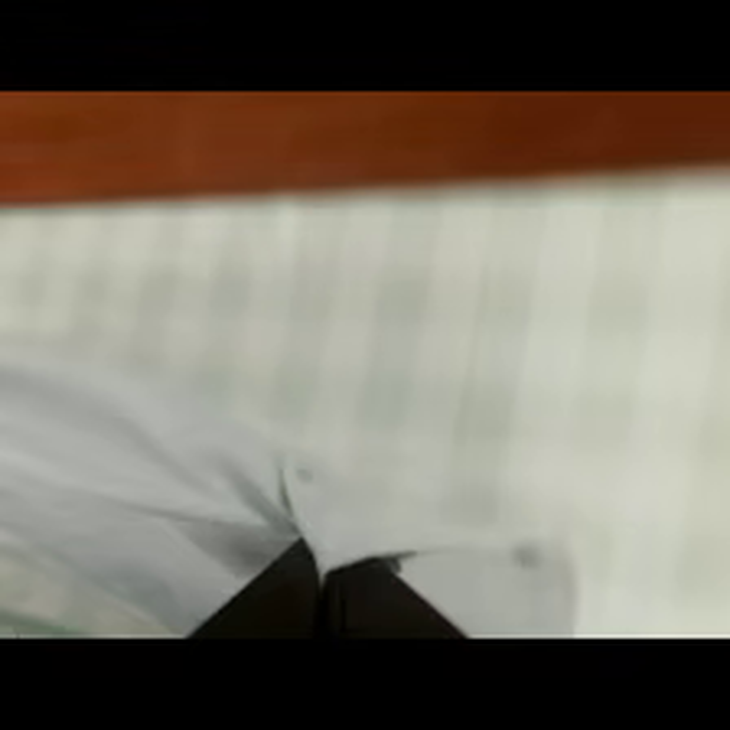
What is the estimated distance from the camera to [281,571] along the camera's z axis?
0.165 m

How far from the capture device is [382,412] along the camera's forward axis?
0.548m

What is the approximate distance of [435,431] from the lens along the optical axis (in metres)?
0.534

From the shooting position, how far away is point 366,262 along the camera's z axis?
1.860 ft

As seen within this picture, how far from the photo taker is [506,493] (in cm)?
50.9

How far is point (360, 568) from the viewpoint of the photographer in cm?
16.6

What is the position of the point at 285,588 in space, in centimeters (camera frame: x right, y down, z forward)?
(-0.7, 3.8, 15.3)

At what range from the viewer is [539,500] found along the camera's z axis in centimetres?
50.1

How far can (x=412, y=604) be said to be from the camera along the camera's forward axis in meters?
0.146

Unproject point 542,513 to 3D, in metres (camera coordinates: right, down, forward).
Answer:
(0.151, 0.072, 0.499)

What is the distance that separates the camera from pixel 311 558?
0.574 ft

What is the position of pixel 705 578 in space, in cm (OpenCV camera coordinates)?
(23.9, 10.6, 46.1)

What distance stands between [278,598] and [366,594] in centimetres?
1.8
